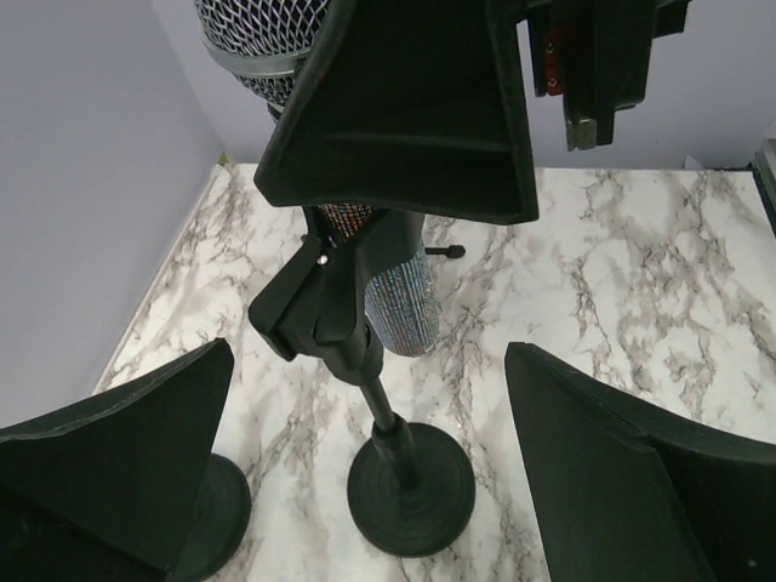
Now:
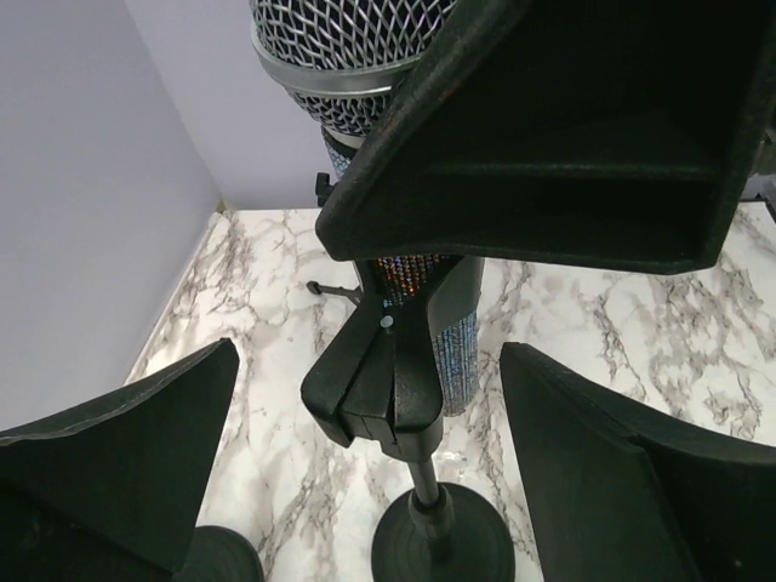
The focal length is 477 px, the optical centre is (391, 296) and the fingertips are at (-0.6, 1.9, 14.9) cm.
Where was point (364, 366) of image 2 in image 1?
[301, 294]
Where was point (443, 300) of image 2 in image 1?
[375, 244]
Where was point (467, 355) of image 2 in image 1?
[418, 300]
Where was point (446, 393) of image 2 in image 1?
[403, 333]
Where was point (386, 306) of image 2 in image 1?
[323, 247]
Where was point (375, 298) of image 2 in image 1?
[315, 241]
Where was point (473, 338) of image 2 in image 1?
[422, 285]
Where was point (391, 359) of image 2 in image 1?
[321, 289]
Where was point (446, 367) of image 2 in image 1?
[398, 309]
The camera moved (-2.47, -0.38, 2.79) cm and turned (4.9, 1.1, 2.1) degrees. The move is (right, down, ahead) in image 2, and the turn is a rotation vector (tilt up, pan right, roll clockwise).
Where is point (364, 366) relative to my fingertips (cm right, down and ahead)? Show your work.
Match in image 1: (301, 294)
Lens distortion: small
Corrected for the turn = (301, 294) rotated by (-4.9, -1.1, -2.1) degrees = (292, 338)
Parallax in x = 292 - 364 = -72 px
Pixels from centre = 292 - 391 = -99 px
Depth = (focal length × move right - pixels from centre × move ahead) / parallax = (477 × (-2.47) - (-99) × 2.79) / (-72) = (-1178.19 - (-276.21)) / (-72) = -901.98 / (-72) = 12.5 cm
Right of the camera = (x - centre x) × depth / focal length = (364 - 391) × 12.5 / 477 = -0.7 cm
Down from the camera = (y - centre y) × depth / focal length = (366 - 296) × 12.5 / 477 = 1.8 cm
From the fingertips = (right, down, depth) - fingertips = (-0.7, 1.8, 12.5) - (-0.6, 1.9, 14.9) = (-0.1, -0.1, -2.4) cm
Would the fingertips close on that exact spot? no
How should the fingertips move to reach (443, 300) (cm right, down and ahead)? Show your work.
Match in image 1: (375, 244)
Lens distortion: small
Corrected for the turn = (375, 244) rotated by (-4.9, -1.1, -2.1) degrees = (365, 286)
Parallax in x = 365 - 443 = -78 px
Pixels from centre = 365 - 391 = -26 px
Depth = (focal length × move right - pixels from centre × move ahead) / parallax = (477 × (-2.47) - (-26) × 2.79) / (-78) = (-1178.19 - (-72.54)) / (-78) = -1105.65 / (-78) = 14.2 cm
Right of the camera = (x - centre x) × depth / focal length = (443 - 391) × 14.2 / 477 = 1.5 cm
Down from the camera = (y - centre y) × depth / focal length = (300 - 296) × 14.2 / 477 = 0.1 cm
From the fingertips = (right, down, depth) - fingertips = (1.5, 0.1, 14.2) - (-0.6, 1.9, 14.9) = (2.1, -1.8, -0.7) cm
Would the fingertips close on that exact spot? maybe
